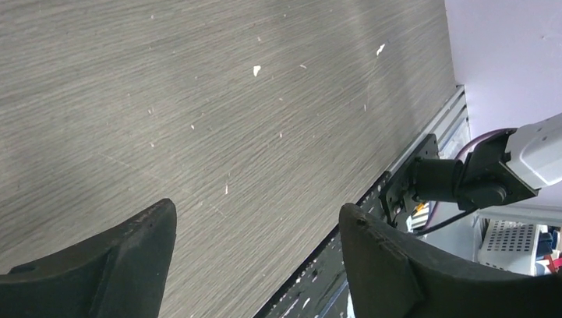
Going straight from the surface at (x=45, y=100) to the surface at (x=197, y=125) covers 98 mm.
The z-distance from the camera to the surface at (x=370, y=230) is 107 mm.
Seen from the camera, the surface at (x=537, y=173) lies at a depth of 387 mm.
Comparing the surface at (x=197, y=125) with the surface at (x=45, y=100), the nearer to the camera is the surface at (x=45, y=100).
